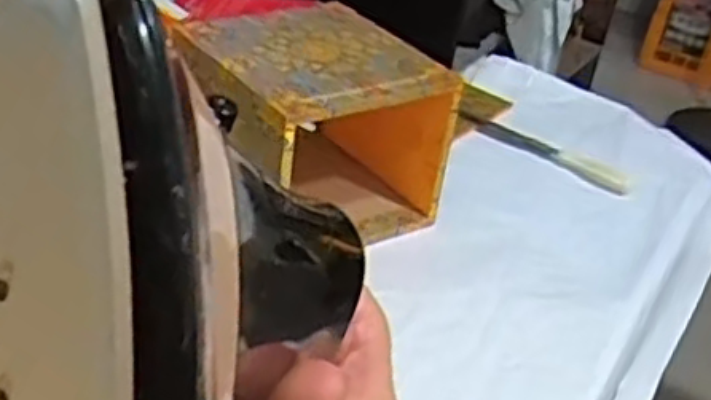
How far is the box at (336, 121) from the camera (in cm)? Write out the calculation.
Edge pixels: (175, 23), (439, 206)
Actual size ≈ 27.8 cm
Apparent size = sqrt((439 - 175)^2 + (206 - 23)^2) = 321 px
Focal length ≈ 940 px
Distance = focal length * actual size / apparent size = 940 * 27.8 / 321 = 81.4 cm
